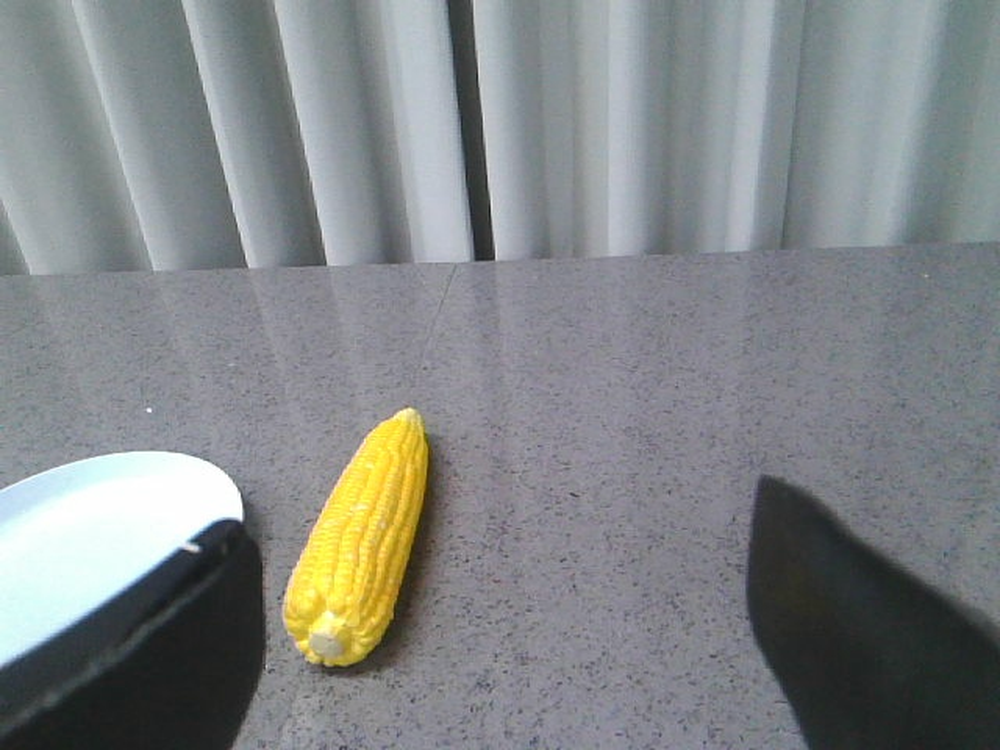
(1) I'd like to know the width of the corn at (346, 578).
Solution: 4.8 cm
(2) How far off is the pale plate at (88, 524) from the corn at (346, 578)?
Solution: 20.9 cm
